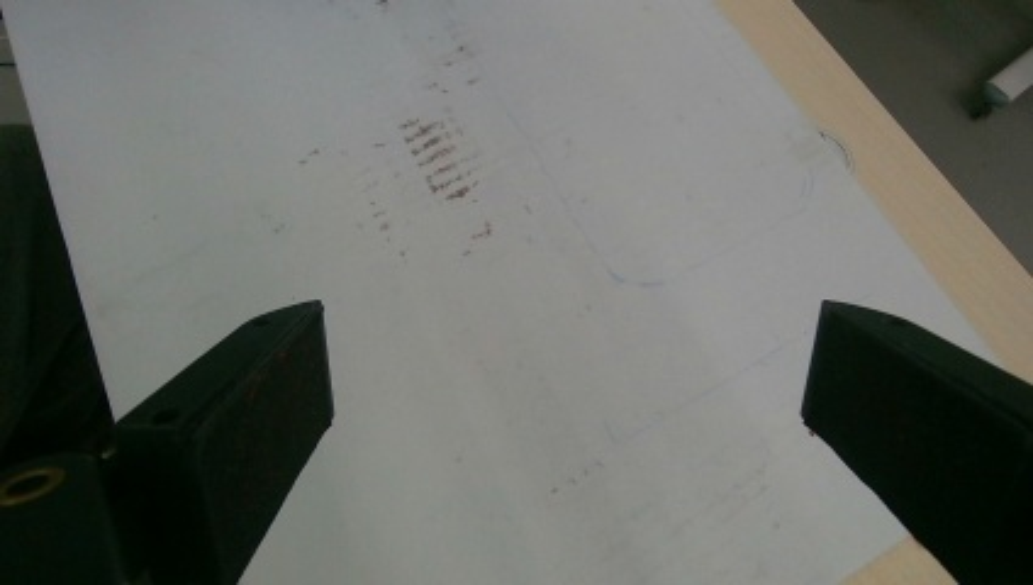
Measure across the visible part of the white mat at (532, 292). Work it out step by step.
Real span ≈ 55.9 cm
Edges: (81, 292), (941, 292)
Span in pixels = 941 - 81 = 860 px
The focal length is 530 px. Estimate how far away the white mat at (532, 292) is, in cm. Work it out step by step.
Depth = focal length × real span / span in pixels = 530 × 55.9 / 860 = 34.5 cm
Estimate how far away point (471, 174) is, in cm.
36.5
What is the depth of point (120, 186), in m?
0.347
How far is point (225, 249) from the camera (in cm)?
33.7
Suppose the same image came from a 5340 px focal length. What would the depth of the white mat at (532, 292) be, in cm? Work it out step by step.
Depth = focal length × real span / span in pixels = 5340 × 55.9 / 860 = 347.1 cm
